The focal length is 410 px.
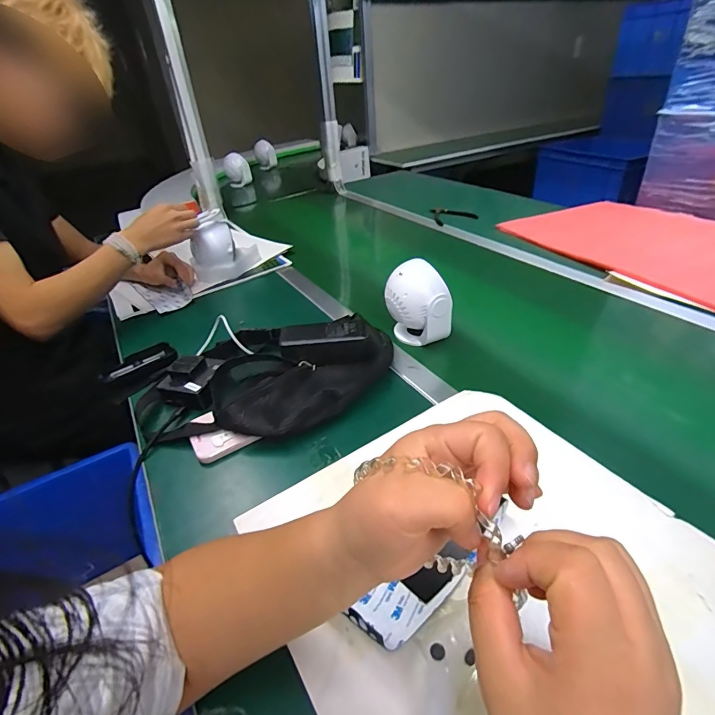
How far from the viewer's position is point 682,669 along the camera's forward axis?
295 millimetres

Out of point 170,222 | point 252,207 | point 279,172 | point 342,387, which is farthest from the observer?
point 279,172

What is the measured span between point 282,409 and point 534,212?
0.955 metres

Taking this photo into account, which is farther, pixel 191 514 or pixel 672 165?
pixel 672 165

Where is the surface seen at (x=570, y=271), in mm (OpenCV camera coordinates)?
(434, -176, 832)

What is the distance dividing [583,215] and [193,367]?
1.015 m

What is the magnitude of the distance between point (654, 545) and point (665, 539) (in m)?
0.012

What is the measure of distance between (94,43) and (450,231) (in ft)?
2.699

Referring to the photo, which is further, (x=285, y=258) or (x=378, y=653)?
(x=285, y=258)

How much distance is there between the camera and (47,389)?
0.788 meters

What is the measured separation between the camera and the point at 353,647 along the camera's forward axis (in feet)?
1.043

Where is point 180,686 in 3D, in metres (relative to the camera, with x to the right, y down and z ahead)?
(-0.112, 0.209, 0.258)

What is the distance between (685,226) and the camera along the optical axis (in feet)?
3.001

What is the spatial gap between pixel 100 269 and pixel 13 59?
1.120ft

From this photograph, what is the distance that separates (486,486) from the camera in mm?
179

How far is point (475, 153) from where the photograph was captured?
83.11 inches

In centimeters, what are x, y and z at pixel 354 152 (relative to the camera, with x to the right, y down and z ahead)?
(-1.7, -98.5, 195.7)

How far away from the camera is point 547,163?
6.699 feet

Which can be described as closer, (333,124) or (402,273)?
(402,273)

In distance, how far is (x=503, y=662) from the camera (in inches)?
6.15

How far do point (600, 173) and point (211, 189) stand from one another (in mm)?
1716

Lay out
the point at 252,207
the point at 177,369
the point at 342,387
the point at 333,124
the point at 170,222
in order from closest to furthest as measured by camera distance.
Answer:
the point at 342,387 < the point at 177,369 < the point at 170,222 < the point at 333,124 < the point at 252,207

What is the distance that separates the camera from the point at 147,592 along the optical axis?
27.1cm
